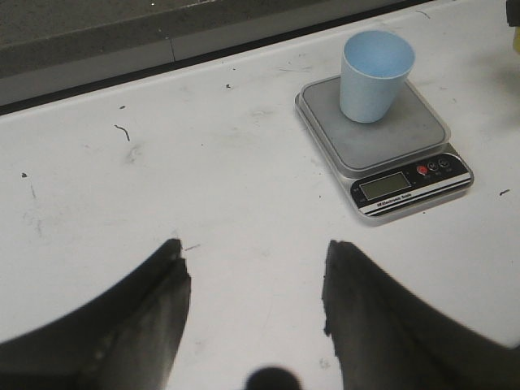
[request] The gripper's maximum opening is 5 inches. Is the pale blue cup too wide to go between the fingers? Write 1 for yes and 0 for no.
[reply] 0
[request] Taking the pale blue cup as the starting point, is the scale @ (396, 166) up or down in the frame?
[reply] down
[request] Tell me which way the scale @ (396, 166) should move sideways to be centred in the frame.
[reply] left
